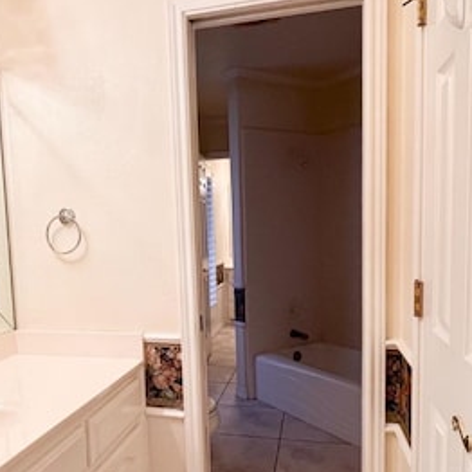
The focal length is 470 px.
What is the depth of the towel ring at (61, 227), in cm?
182.3
